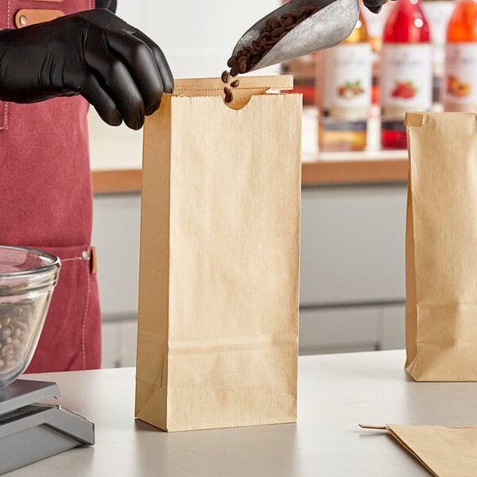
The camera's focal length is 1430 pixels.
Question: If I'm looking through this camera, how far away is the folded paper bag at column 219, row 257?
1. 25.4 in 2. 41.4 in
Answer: 2

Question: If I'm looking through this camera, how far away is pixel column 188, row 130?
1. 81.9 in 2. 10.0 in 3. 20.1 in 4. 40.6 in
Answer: 4

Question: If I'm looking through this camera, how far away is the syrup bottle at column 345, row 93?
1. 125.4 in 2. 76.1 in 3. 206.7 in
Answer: 2

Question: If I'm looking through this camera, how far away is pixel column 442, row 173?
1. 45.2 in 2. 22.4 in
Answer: 1

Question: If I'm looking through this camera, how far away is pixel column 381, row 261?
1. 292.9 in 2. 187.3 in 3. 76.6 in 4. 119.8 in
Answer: 3

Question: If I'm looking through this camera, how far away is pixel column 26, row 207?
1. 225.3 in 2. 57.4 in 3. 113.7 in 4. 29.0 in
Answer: 2

